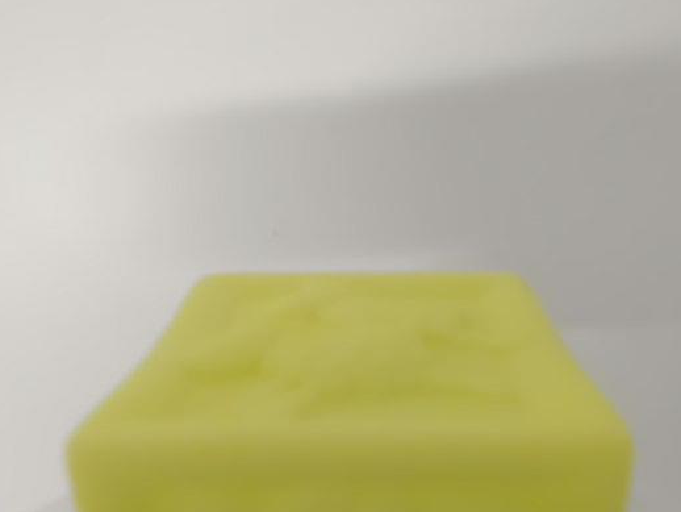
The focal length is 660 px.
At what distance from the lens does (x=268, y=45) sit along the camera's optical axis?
0.169 m

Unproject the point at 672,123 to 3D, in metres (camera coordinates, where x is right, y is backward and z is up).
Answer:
(0.086, -0.171, 0.034)

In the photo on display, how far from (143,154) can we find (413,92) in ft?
0.238

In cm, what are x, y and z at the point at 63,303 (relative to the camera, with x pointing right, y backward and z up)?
(-7.8, -19.1, -1.3)

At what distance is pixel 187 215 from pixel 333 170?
4.2cm

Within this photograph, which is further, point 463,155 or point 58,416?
point 58,416

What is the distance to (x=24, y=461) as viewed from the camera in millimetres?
206

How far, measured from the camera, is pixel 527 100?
0.171 metres

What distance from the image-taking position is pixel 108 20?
0.555 feet

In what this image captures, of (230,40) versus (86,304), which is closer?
(230,40)

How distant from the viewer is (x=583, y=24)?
0.165 metres

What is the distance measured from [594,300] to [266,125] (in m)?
0.102

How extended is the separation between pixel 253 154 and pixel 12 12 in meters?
0.067

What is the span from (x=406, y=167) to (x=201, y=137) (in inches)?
2.14

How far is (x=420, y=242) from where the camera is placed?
182 mm

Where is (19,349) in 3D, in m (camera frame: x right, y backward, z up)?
(-0.092, -0.196, -0.027)

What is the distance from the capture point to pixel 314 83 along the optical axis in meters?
0.171

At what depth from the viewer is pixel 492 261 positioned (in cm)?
18.3

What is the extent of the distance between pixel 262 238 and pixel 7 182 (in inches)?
2.71

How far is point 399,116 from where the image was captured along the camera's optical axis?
17.3 cm
